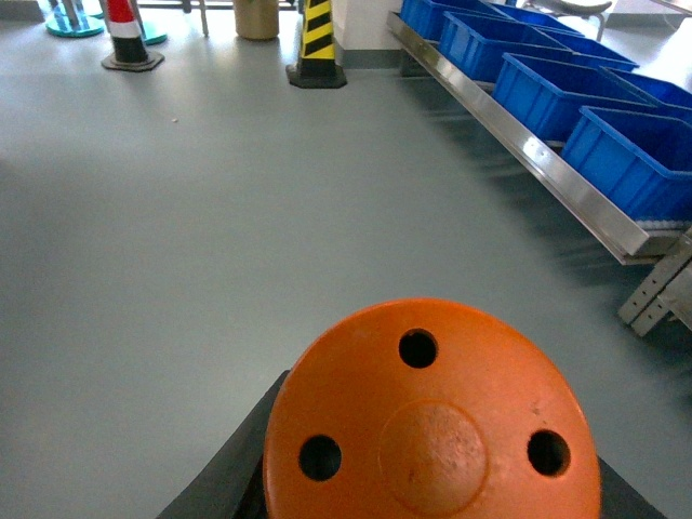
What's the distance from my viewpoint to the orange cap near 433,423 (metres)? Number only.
0.07
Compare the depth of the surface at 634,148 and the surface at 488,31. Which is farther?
surface at 488,31
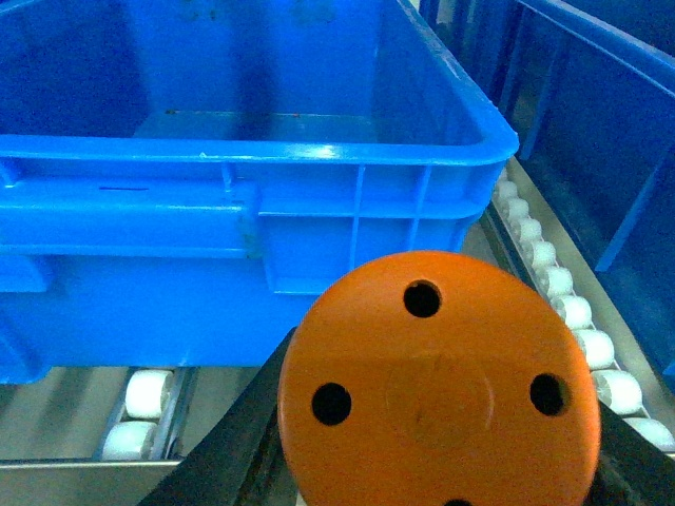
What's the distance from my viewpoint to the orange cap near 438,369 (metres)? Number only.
0.06
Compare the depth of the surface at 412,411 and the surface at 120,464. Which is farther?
surface at 120,464
